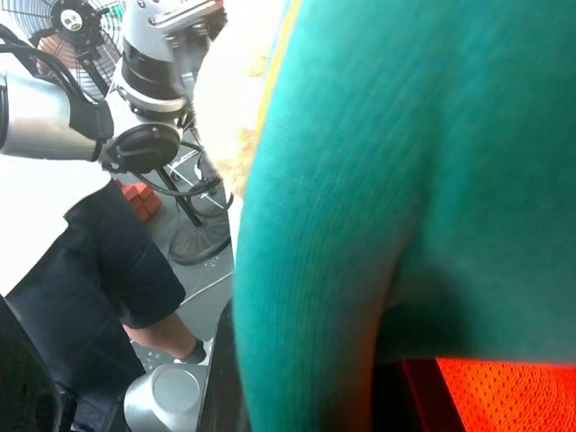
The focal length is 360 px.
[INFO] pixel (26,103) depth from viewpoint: 264 millimeters
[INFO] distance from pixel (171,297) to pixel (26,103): 598 millimeters
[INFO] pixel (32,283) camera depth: 503 millimeters
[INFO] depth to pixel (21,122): 263 millimeters
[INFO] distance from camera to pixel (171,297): 795 millimeters
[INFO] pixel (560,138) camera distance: 47 millimeters
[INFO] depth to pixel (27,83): 267 millimeters
